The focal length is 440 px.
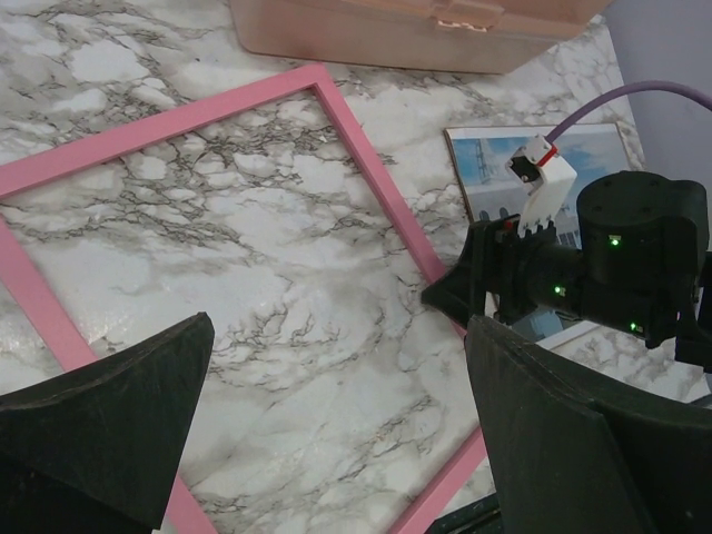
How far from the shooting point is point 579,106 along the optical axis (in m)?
0.708

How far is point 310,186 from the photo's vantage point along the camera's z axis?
0.439 metres

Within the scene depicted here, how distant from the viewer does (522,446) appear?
100mm

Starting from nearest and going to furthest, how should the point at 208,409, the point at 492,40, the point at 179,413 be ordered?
the point at 179,413 < the point at 208,409 < the point at 492,40

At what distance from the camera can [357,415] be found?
0.412 metres

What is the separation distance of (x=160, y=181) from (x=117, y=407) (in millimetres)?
323

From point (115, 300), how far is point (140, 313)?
0.021m

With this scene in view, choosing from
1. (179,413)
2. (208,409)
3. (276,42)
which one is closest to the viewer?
(179,413)

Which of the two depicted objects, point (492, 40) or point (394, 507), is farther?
point (492, 40)

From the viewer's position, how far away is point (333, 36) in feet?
1.407

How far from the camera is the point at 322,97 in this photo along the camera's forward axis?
0.451 m

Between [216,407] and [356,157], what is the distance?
0.282 meters

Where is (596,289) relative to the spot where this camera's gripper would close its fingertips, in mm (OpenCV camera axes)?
(185, -6, 175)

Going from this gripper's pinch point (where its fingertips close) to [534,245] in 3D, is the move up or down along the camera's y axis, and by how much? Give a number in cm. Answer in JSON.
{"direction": "up", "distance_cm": 4.2}

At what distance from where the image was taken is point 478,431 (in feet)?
1.538

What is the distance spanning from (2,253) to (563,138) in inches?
27.36

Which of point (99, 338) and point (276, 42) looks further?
point (276, 42)

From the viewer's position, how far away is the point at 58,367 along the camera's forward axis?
0.310m

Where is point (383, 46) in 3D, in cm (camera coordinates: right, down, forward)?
(2.6, -24.4, 46.6)

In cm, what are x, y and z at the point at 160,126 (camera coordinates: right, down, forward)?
(-17.0, -12.5, 37.0)

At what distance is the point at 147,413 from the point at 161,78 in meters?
0.377

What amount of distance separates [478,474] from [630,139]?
0.649 metres

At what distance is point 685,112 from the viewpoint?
0.737 meters

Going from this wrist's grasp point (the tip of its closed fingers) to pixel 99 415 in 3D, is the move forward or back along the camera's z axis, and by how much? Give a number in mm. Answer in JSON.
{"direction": "back", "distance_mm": 66}

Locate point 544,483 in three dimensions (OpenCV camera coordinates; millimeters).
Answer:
(38, 43, 89)

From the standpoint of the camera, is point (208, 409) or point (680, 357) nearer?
point (680, 357)

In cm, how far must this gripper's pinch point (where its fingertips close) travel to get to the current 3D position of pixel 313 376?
26.3
